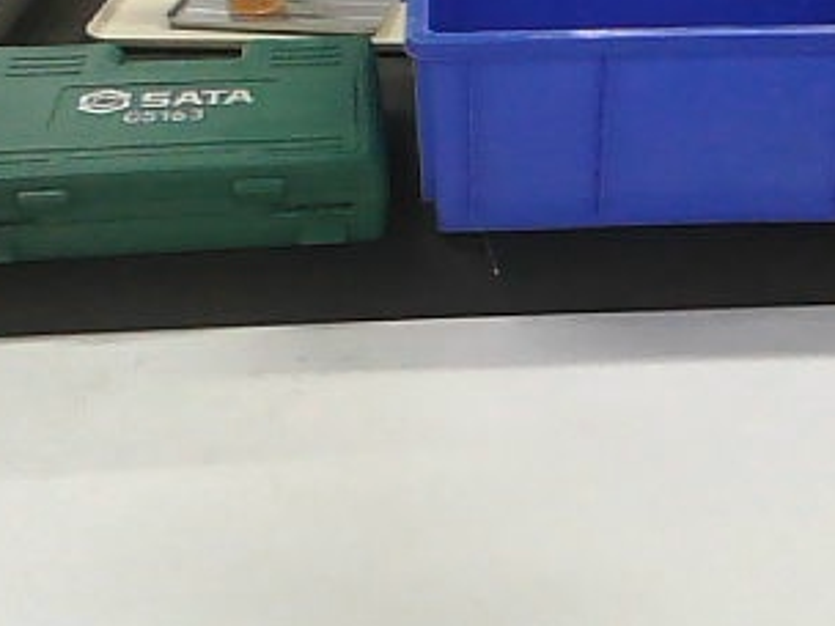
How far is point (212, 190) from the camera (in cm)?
100.2
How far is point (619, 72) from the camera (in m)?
0.985
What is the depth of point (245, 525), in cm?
82.8
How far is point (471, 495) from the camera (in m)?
0.851
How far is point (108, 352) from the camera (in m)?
0.991
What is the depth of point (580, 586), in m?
0.783
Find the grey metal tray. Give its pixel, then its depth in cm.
(352, 6), 148.9 cm
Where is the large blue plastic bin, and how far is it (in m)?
(668, 61), 0.972 m
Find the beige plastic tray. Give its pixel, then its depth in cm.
(138, 4), 148.9 cm
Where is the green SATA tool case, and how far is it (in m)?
(56, 149), 1.039 m
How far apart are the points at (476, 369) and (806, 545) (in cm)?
27.0
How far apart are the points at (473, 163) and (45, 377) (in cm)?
34.6
